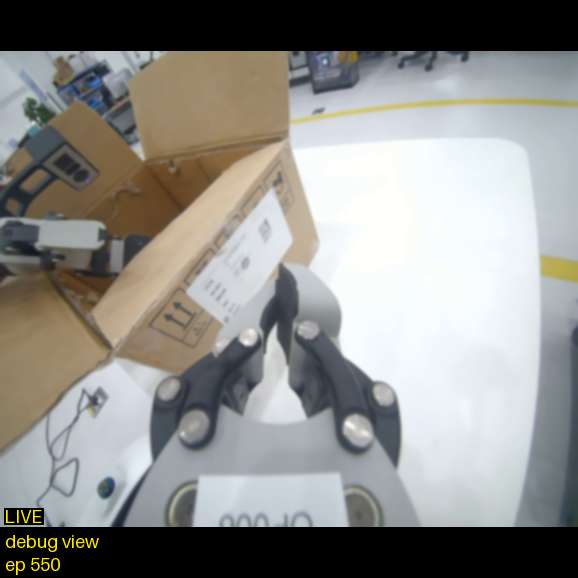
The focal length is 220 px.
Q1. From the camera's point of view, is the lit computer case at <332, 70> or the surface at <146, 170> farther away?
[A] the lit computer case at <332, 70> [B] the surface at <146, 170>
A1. [A]

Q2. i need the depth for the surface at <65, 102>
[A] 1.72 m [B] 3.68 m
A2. [B]

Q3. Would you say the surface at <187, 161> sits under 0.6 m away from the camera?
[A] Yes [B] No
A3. [A]

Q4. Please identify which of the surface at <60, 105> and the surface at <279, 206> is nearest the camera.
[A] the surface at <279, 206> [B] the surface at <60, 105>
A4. [A]

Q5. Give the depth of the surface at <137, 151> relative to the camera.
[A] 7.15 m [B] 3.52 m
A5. [B]

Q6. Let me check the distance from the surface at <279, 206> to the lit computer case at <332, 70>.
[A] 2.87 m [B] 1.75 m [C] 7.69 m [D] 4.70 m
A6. [A]

